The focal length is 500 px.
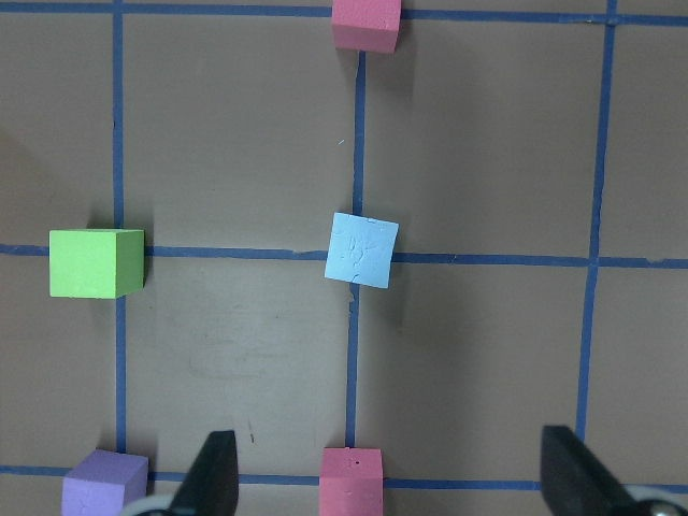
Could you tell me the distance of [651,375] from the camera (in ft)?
1.68

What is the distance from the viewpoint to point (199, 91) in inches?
19.38

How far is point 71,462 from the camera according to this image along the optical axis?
1.723ft

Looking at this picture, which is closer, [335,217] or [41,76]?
[335,217]

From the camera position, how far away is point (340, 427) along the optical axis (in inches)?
20.45

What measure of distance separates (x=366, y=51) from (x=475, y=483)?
456 mm

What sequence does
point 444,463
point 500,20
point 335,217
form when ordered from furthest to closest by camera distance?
point 444,463 > point 500,20 > point 335,217

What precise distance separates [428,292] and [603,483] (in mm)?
396

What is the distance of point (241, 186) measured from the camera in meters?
0.50

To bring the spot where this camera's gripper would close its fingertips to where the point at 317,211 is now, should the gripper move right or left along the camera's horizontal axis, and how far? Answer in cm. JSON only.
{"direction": "left", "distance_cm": 4.2}

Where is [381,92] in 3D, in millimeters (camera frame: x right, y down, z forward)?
(34, -165, 491)

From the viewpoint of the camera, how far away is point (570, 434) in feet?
0.45

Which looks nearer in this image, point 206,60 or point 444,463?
point 206,60

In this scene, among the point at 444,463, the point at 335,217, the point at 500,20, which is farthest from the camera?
the point at 444,463

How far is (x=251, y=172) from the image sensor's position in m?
0.50

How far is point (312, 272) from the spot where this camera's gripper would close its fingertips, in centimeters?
35.2

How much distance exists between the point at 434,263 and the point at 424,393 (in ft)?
0.44

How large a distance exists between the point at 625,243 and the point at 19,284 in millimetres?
616

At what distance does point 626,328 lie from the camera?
508 millimetres

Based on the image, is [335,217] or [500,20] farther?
[500,20]

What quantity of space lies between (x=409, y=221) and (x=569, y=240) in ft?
0.53

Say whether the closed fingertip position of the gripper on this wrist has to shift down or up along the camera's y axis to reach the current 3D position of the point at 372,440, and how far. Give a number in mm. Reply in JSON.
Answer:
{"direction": "down", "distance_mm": 131}

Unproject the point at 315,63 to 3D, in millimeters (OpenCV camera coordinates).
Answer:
(-31, -192, 489)

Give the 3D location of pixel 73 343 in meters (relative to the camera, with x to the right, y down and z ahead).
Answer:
(-0.282, 0.086, 0.514)

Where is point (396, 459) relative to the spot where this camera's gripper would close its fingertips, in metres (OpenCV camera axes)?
(0.039, 0.151, 0.362)

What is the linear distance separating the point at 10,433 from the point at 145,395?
0.498ft

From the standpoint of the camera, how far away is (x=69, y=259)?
0.44 meters
